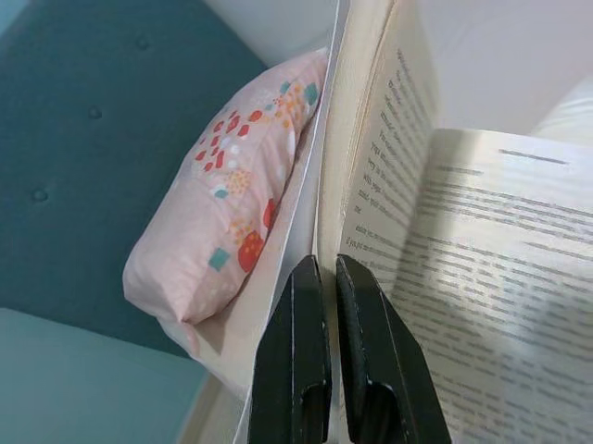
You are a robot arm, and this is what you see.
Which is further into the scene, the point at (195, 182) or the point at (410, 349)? point at (195, 182)
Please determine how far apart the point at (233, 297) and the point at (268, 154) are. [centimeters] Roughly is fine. 27
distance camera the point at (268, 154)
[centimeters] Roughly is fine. 72
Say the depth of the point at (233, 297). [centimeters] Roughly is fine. 68
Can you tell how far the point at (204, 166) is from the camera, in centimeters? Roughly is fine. 77
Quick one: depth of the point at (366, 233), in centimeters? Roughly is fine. 13
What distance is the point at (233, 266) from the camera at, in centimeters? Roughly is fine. 64
